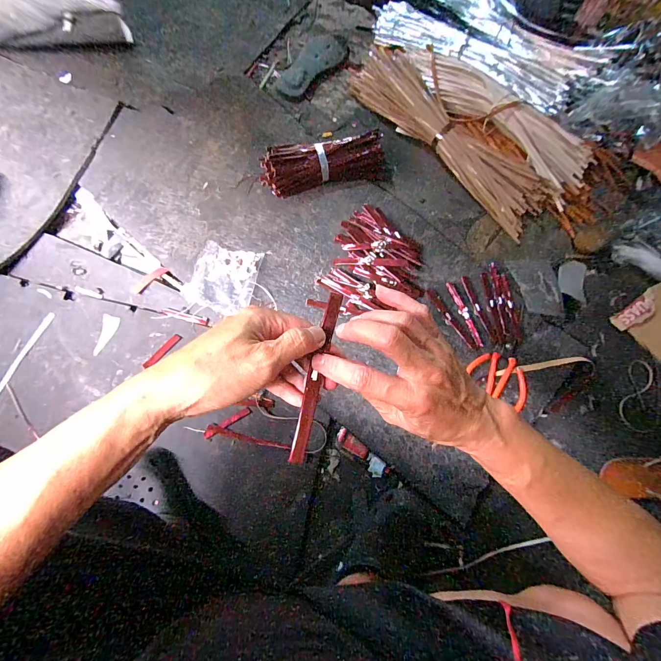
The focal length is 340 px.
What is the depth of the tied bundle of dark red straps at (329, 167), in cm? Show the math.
Opposite edges: (260, 175), (384, 155)
Physical size ≈ 26.2 cm
Apparent size = √((384 - 260)² + (175 - 155)²) = 126 px
Depth = focal length · physical size / apparent size = 340 · 26.2 / 126 = 70.7 cm
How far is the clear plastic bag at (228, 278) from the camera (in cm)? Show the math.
Opposite edges: (240, 250), (221, 316)
Physical size ≈ 13.4 cm
Apparent size = √((240 - 221)² + (316 - 250)²) = 69 px
Depth = focal length · physical size / apparent size = 340 · 13.4 / 69 = 66.0 cm
